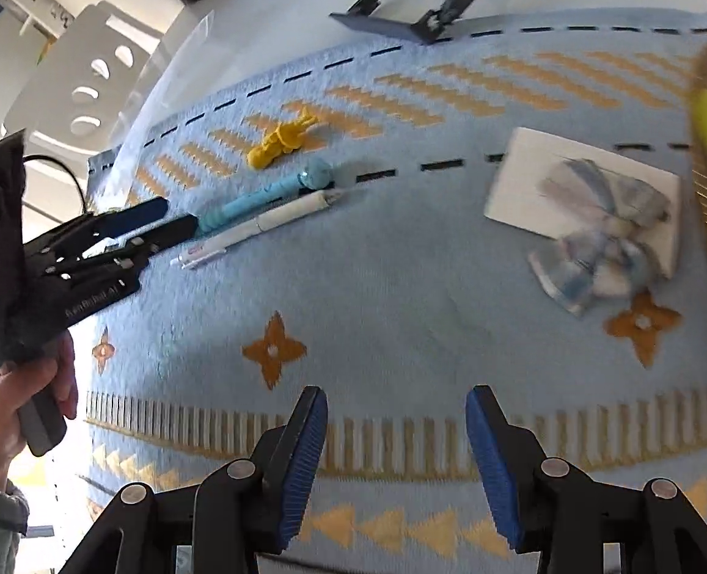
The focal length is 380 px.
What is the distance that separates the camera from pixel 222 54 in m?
0.37

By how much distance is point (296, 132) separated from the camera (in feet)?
0.81

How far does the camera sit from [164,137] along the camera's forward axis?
0.35m

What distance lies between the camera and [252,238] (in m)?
0.25

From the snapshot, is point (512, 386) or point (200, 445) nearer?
point (512, 386)

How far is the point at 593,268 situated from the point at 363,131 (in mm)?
167

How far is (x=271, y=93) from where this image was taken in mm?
294

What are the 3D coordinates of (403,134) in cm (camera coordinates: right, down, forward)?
(3.0, -9.8, 22.5)

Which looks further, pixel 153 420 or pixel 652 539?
pixel 153 420

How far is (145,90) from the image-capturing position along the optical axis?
440mm

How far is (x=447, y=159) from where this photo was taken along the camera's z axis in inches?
8.16

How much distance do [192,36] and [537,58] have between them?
1.271ft

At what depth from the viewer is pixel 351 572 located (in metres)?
0.16

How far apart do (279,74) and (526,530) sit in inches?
14.07

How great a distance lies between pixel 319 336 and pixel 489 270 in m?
0.10

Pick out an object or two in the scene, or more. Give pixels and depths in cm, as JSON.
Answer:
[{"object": "blue-and-white ribbon bow", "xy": [590, 208], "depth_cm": 15.5}]

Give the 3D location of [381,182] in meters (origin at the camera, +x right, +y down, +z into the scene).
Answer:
(0.016, -0.062, 0.219)

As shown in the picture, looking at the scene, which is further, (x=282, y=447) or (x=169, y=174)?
(x=169, y=174)
